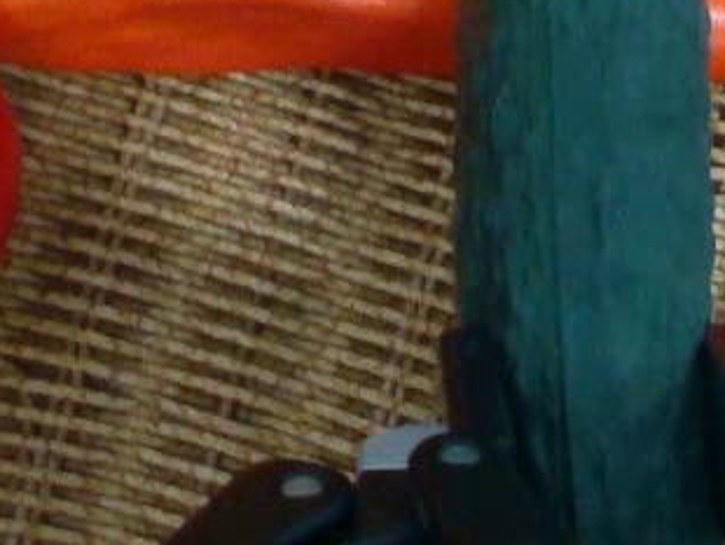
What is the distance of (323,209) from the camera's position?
10.65 inches

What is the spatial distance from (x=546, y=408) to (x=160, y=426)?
0.106m

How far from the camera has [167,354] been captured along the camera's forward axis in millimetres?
266

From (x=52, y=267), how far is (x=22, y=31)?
0.047m

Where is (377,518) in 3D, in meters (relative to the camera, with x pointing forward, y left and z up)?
(0.146, -0.002, -0.025)

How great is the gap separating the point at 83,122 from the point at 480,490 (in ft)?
0.513

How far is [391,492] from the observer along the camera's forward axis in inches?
5.99

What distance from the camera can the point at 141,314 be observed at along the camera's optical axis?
10.52 inches

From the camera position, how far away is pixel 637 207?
7.09 inches

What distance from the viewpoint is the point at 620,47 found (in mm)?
182

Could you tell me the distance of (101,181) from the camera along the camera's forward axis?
0.269m

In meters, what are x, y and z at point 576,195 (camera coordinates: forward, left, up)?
(0.180, -0.027, 0.010)

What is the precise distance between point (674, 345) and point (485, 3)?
53 mm

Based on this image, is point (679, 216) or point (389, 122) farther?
point (389, 122)

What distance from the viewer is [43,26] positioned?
0.241 meters

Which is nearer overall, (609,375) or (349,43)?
(609,375)

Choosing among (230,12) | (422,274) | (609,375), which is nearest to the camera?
(609,375)

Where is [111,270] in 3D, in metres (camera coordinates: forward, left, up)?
(0.267, 0.047, 0.000)

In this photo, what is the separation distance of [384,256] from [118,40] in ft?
0.210

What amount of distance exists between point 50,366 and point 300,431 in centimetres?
4.8

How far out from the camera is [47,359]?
26.5cm

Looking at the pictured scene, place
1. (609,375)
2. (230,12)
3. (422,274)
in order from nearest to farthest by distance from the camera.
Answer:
(609,375)
(230,12)
(422,274)

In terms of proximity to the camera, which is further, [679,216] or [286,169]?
[286,169]
